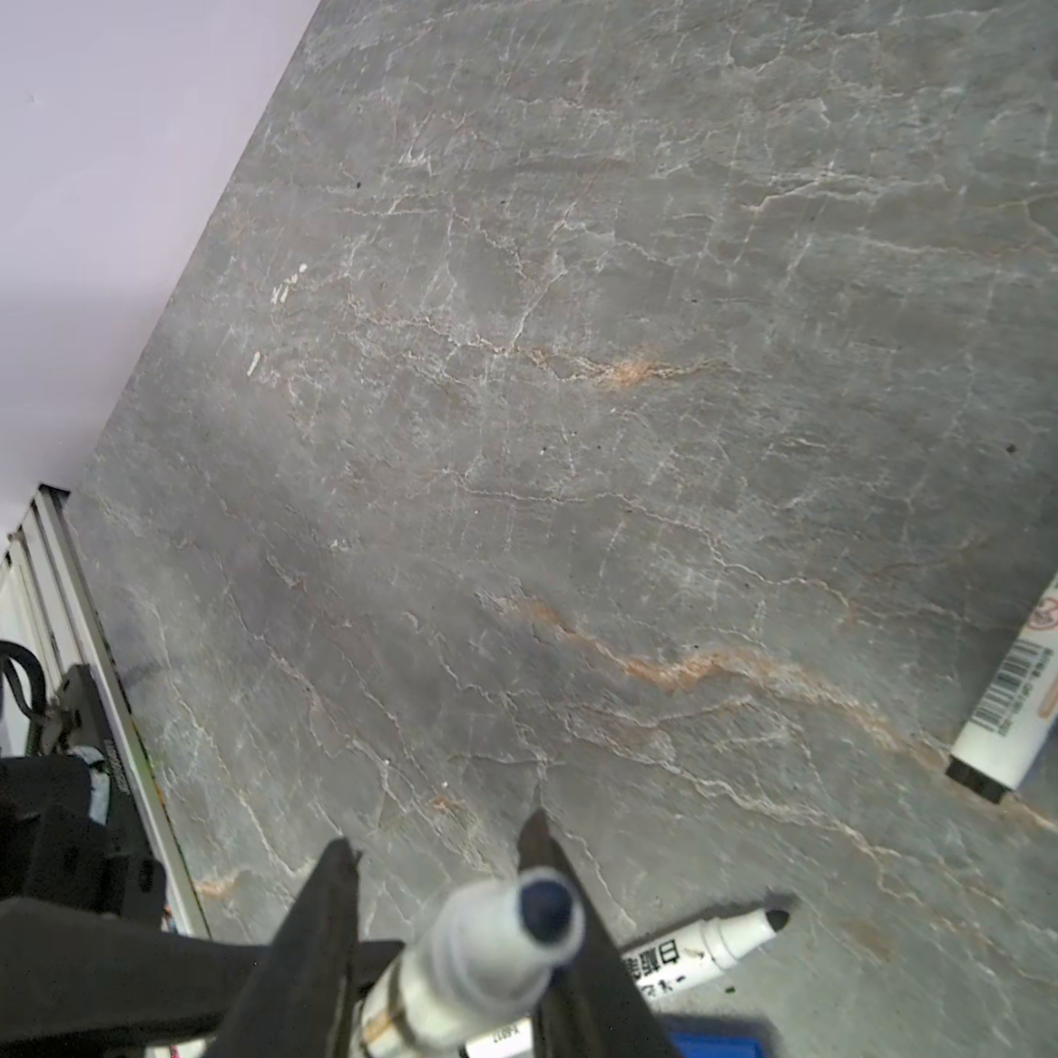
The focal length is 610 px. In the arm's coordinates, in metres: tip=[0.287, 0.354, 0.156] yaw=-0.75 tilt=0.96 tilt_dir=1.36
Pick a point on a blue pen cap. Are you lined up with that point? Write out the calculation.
Blue pen cap: pixel (717, 1053)
Where the gripper would land if it went straight down: (689, 796)
Gap right in the image ~ 0.003 m
Gap up in the image ~ -0.063 m
Image right, in the arm's axes = (cos(yaw), sin(yaw)) = (cos(-0.75), sin(-0.75)) = (0.732, -0.682)
Image up, in the arm's axes = (-sin(yaw), cos(yaw)) = (0.682, 0.732)
Move = gap right * image right + gap up * image up = 0.003 * (0.732, -0.682) + (-0.063) * (0.682, 0.732) = (-0.041, -0.048) m
New position = tip + move = (0.287, 0.354) + (-0.041, -0.048) = (0.246, 0.306) m
Distance to move = sqrt((-0.041)**2 + (-0.048)**2) = 0.063 m
Lined up (within 0.02 m)? 0.063 >= 0.02, so no
